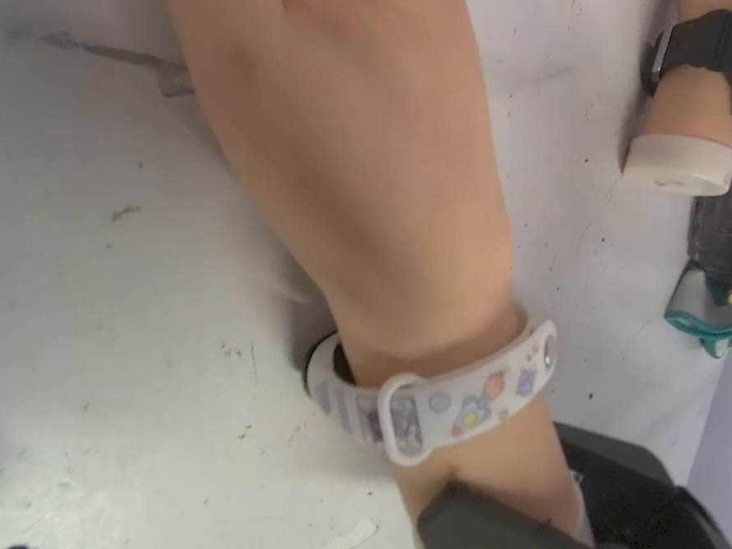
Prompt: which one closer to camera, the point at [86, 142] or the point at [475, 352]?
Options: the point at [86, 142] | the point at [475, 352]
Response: the point at [86, 142]

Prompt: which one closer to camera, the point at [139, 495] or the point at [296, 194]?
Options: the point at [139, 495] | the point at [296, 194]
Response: the point at [296, 194]

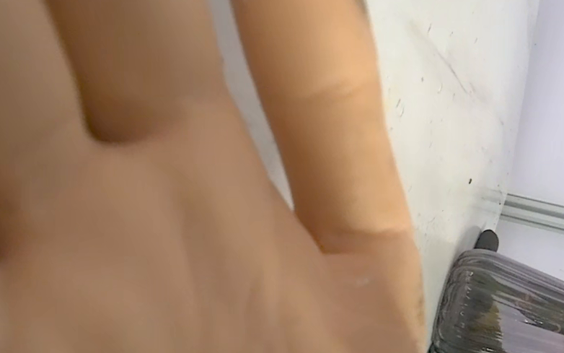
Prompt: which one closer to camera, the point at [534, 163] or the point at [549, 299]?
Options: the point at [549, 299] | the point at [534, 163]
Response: the point at [549, 299]

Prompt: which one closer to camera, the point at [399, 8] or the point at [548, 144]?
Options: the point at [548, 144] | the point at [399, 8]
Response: the point at [399, 8]

